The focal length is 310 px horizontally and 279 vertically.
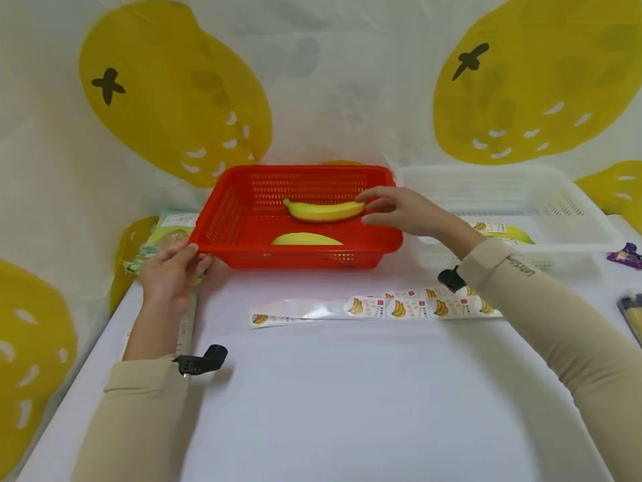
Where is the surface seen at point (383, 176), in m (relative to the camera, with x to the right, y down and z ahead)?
(0.127, -0.144, 0.622)

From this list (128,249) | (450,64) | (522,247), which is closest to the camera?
(450,64)

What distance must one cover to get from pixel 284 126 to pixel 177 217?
299 millimetres

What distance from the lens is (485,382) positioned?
40.1 cm

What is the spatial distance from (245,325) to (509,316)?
0.386 metres

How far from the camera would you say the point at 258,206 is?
0.724 m

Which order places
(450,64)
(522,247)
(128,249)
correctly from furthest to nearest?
(128,249) > (522,247) > (450,64)

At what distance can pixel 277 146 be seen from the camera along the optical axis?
25.39 inches

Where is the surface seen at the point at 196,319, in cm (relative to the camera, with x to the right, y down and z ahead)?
(-20.6, 14.5, 53.8)

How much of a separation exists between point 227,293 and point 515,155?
2.084ft

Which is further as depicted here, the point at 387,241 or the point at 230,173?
the point at 230,173

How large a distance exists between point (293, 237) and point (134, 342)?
0.307 meters

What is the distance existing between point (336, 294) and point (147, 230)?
0.443 meters

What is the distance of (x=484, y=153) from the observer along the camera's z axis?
0.614 metres

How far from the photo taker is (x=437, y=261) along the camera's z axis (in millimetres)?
565

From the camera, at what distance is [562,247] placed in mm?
563

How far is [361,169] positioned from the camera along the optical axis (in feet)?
2.107

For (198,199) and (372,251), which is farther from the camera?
(198,199)

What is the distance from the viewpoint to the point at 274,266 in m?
0.586

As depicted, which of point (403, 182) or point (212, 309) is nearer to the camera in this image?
point (212, 309)

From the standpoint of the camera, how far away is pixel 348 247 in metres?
0.590

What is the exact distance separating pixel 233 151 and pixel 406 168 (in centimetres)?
35.7

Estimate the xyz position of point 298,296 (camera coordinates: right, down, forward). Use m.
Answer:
(-0.038, 0.107, 0.547)
